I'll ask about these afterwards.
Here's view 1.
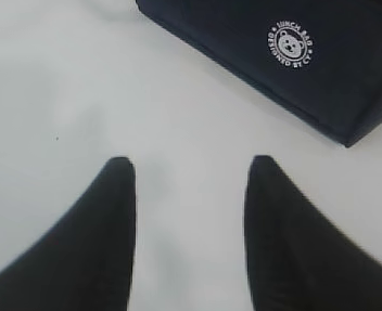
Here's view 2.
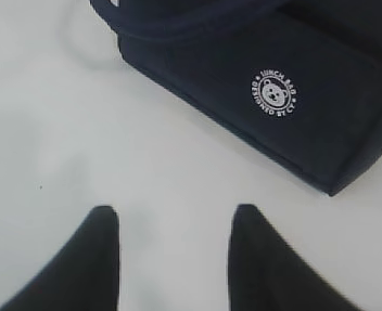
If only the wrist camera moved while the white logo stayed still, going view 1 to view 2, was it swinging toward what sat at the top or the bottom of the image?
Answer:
the top
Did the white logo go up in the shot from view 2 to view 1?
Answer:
yes
